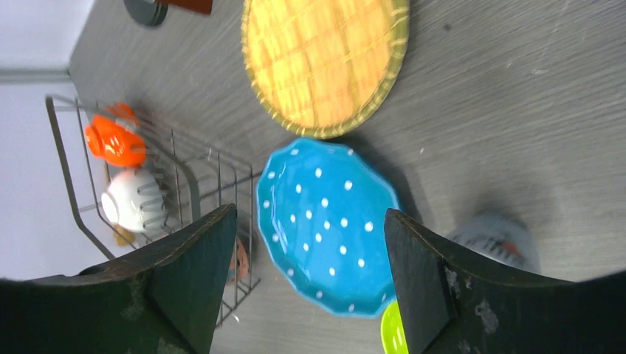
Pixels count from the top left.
For alignment with the blue white-dotted plate seen at (325, 198), would you move the gripper left or right?
(a) left (b) right
=> b
How far must the arm move sideways so the gripper is aligned with the yellow woven-look plate seen at (325, 46)?
=> Right 1.2 centimetres.
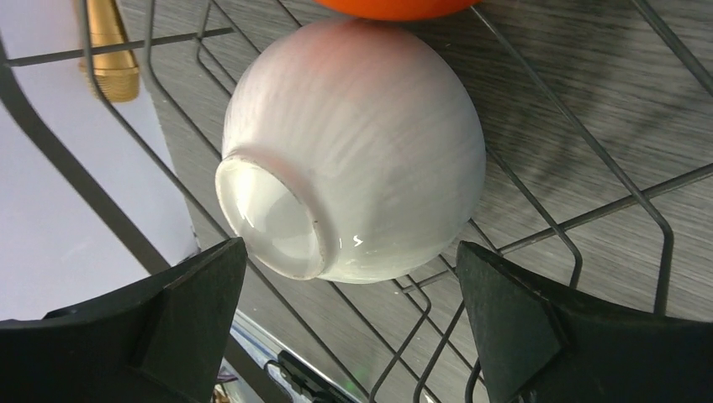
For alignment with the dish rack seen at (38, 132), would you move the gripper left or right?
(a) left (b) right
=> a
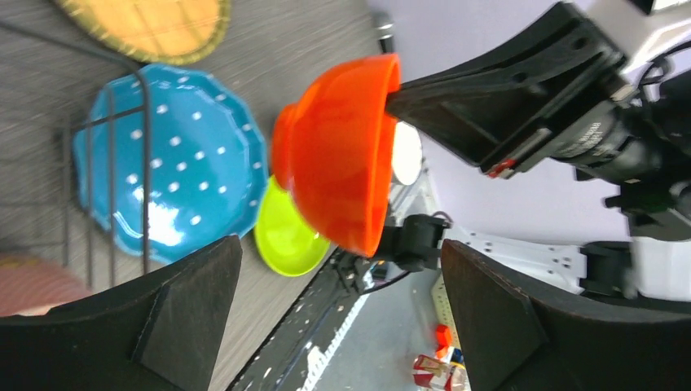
For alignment with the blue white-dotted scalloped plate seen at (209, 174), would you move the gripper left or right?
(a) right (b) left
=> b
